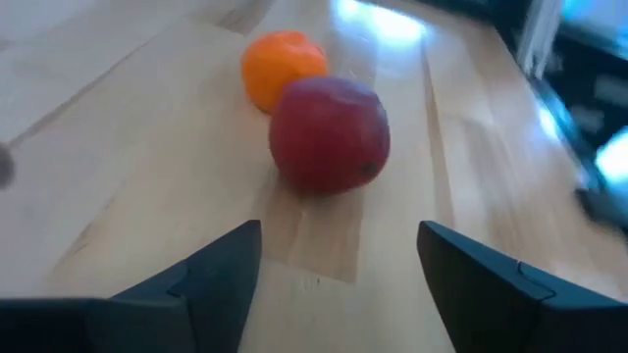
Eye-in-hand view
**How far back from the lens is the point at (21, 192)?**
10.2 cm

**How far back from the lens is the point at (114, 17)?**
18.2 cm

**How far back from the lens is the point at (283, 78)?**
14.6 cm

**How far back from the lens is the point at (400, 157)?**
16.5 cm

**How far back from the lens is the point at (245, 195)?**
12.4 cm

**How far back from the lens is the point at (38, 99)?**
12.8 cm

